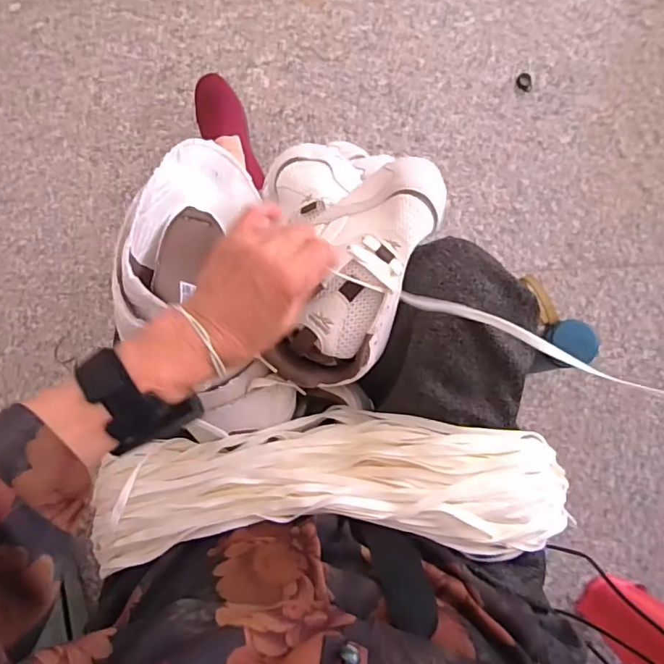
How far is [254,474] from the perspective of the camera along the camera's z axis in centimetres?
44.5

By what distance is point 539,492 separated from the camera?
421 millimetres

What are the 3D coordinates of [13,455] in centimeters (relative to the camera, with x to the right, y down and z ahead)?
(-17.6, 6.8, 26.8)

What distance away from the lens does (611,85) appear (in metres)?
0.97

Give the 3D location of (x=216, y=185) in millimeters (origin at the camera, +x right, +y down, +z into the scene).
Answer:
(-118, -146, 504)

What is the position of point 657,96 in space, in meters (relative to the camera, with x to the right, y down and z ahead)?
(0.593, -0.430, 0.968)

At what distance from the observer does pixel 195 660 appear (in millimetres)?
240

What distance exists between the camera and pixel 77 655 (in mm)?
256

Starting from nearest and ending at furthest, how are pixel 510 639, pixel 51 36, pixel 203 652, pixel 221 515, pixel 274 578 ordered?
pixel 203 652, pixel 274 578, pixel 510 639, pixel 221 515, pixel 51 36

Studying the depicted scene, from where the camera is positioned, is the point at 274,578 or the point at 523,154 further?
the point at 523,154

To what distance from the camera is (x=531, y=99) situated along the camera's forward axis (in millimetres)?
960

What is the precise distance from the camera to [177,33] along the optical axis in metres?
0.95

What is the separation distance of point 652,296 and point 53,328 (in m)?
1.06

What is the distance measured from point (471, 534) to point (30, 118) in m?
1.01

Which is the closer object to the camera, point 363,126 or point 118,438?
point 118,438

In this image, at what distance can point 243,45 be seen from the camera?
955mm

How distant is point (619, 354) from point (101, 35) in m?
1.10

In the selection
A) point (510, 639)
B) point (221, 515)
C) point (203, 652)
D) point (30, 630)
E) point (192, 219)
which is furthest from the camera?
point (192, 219)

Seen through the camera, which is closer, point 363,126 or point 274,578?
point 274,578

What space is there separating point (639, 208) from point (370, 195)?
0.72 m

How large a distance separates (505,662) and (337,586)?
0.444 ft

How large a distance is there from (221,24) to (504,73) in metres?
0.53

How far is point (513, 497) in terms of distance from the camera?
0.41 metres
